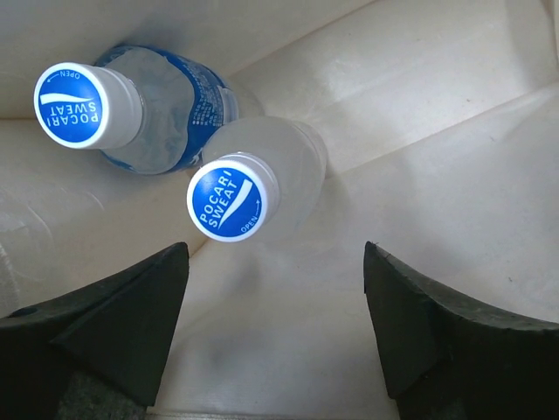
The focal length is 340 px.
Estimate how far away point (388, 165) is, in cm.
30.3
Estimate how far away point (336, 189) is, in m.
0.318
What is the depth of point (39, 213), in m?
0.127
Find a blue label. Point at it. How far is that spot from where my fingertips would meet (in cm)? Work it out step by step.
Where the fingertips would meet: at (273, 250), depth: about 14.9 cm
Blue label: at (71, 108), depth: about 12.1 cm
Forward = object depth - fingertip depth = 12.1 - 14.9 = -2.8 cm
Right of the fingertips: about -7.1 cm
Down from the fingertips: about -5.4 cm
Distance = sqrt(forward^2 + right^2 + down^2) = sqrt((-2.8)^2 + (-7.1)^2 + (-5.4)^2) = 9.3 cm
